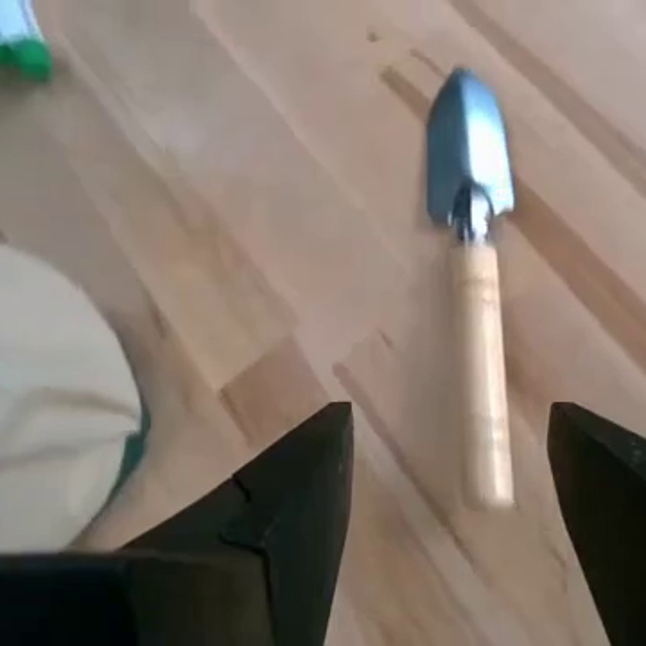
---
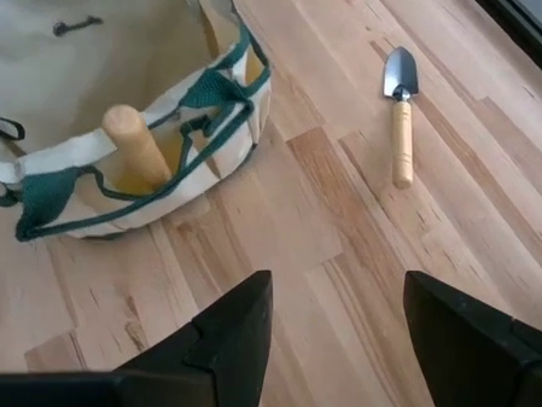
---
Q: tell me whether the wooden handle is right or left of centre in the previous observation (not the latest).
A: Right.
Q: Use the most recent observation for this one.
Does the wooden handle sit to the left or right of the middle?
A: Left.
